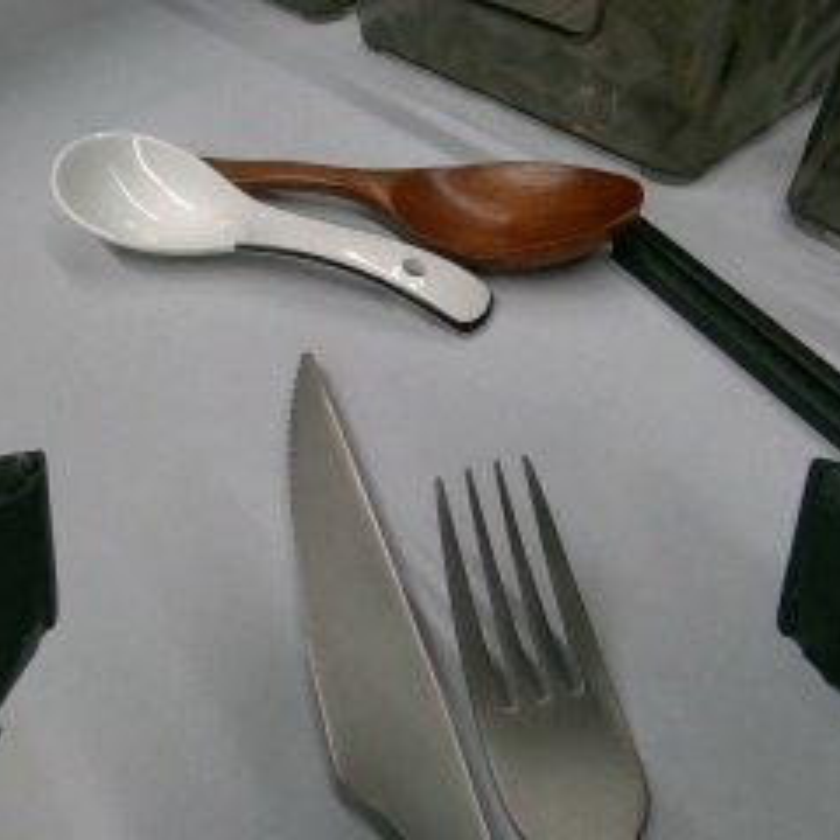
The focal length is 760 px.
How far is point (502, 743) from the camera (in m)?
0.124
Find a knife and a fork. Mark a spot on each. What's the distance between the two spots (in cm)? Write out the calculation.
Knife: pixel (386, 726), depth: about 12.7 cm
Fork: pixel (554, 726), depth: about 12.5 cm
Offset in the image plane: about 2.8 cm
Depth offset = 12.7 - 12.5 = 0.2 cm
Distance = sqrt(offset in the image plane^2 + depth offset^2) = sqrt(2.8^2 + 0.2^2) = 2.8 cm
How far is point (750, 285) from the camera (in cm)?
18.4
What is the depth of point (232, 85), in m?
0.287
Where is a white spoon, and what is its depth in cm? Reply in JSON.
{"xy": [141, 190], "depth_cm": 22.6}
